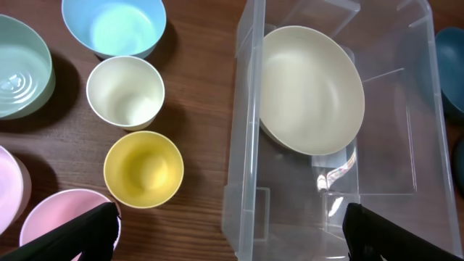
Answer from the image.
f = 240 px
Prompt: In the wrist camera image, what side-to-side and up-down translation aligns the tool tip with the blue bowl at [118, 26]?
Response: Left: 6.5 inches, up: 2.3 inches

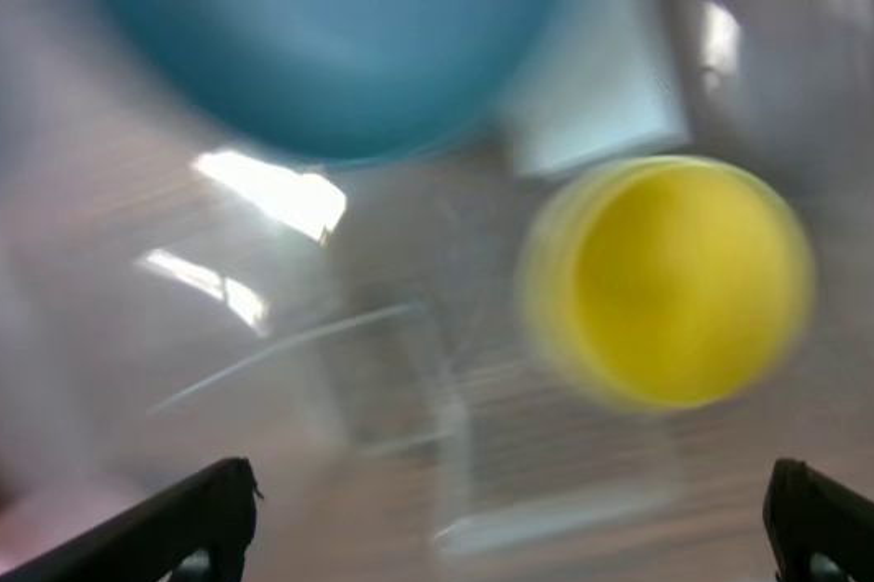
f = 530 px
Prompt: In the wrist camera image, what side-to-side and up-down translation aligns the tool tip with the light blue bowl at [355, 81]?
Response: Left: 2.9 inches, up: 2.1 inches

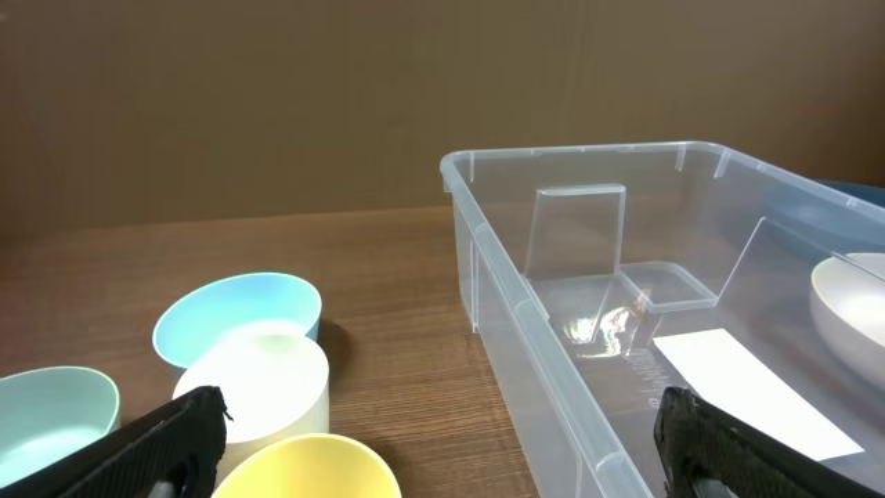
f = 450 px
Prompt: In the wrist camera image, what side-to-side and up-down translation aligns the tool tip with the yellow cup at [318, 465]?
Response: Left: 2.2 inches, down: 4.2 inches

